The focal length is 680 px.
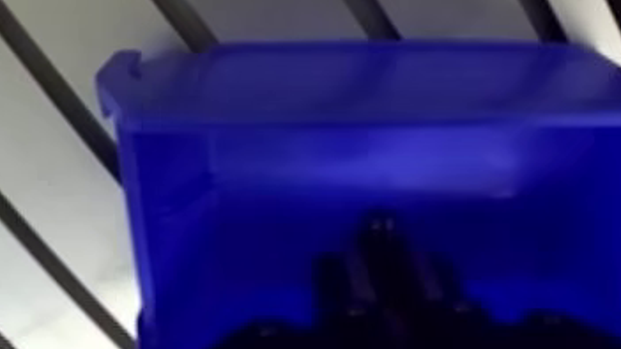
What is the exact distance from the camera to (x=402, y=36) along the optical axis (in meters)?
0.218

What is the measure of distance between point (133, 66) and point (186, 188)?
0.157ft

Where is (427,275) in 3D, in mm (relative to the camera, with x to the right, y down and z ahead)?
(27, 23, 154)

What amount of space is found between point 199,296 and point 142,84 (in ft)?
0.286

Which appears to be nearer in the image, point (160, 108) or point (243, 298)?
point (160, 108)

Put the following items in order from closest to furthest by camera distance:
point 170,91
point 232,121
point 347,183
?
point 232,121, point 170,91, point 347,183

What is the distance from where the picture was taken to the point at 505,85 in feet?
0.566

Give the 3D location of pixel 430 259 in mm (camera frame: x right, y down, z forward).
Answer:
(30, 21, 166)

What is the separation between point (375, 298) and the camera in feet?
0.478

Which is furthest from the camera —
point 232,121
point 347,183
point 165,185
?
point 347,183

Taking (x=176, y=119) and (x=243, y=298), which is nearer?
(x=176, y=119)

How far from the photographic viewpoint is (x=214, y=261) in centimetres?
24.0

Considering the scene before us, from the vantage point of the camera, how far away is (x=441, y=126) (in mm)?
150

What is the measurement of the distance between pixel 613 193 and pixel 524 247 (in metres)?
0.042

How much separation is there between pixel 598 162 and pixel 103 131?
0.569 feet

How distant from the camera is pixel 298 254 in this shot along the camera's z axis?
24.4 centimetres

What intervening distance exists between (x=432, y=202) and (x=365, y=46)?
0.063 m

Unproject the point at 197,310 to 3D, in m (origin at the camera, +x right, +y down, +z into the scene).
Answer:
(-0.039, 0.047, 0.228)

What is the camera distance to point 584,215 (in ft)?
0.756

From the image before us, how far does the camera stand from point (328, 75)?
18.2 cm

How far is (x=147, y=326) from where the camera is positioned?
0.216m

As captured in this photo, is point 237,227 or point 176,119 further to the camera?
point 237,227

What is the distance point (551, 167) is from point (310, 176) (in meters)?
0.087
